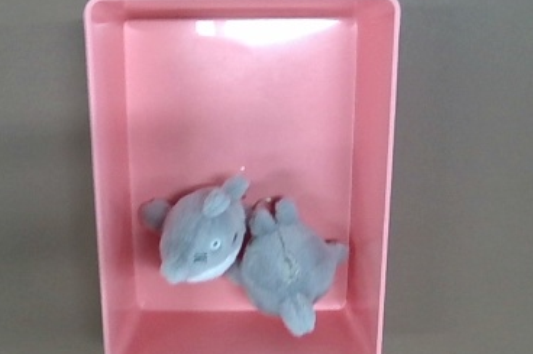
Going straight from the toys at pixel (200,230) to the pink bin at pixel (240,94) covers 141 millimeters.
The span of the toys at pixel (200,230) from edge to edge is 78 millimeters.
